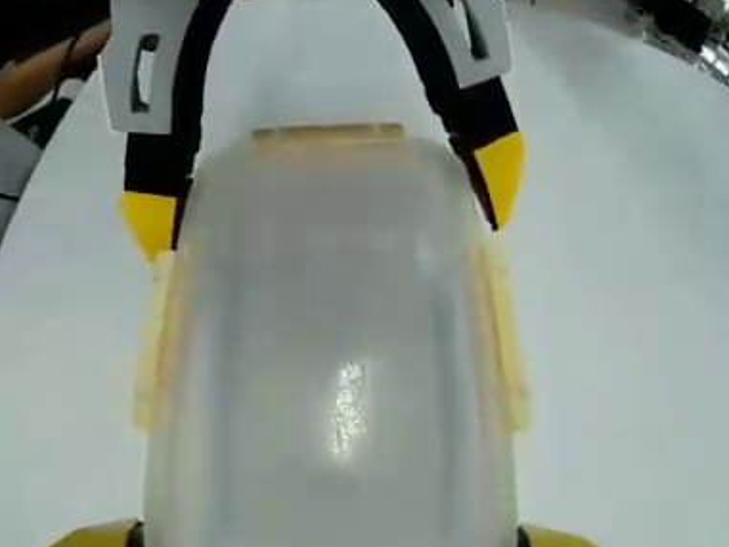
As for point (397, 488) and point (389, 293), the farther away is point (389, 293).
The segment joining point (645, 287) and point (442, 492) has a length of 196 mm.
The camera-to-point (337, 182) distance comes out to 174 mm.
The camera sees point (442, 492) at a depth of 123 mm.
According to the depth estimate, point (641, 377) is 187 mm from the camera.
